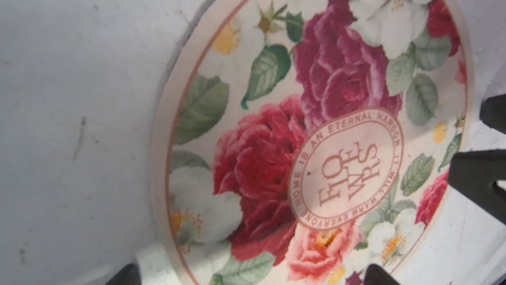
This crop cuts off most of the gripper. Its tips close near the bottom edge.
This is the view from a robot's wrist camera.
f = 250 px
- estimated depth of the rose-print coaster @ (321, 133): 11.1cm
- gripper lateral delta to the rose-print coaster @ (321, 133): right by 2.9cm
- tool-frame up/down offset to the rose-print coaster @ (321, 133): up by 3.9cm
